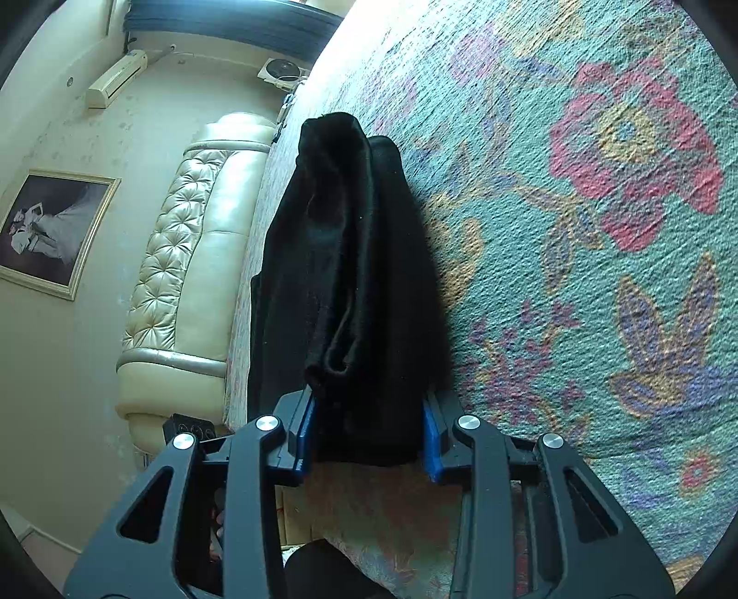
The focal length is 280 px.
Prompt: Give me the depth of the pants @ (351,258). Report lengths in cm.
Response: 11.8

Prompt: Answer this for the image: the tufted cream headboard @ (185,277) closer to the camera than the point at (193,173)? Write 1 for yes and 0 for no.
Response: 1

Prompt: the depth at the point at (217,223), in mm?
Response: 1279

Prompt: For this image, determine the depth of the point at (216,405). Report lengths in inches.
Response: 40.2

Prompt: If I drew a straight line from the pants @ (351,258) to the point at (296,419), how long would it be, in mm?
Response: 68

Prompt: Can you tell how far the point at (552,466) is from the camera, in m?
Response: 0.055

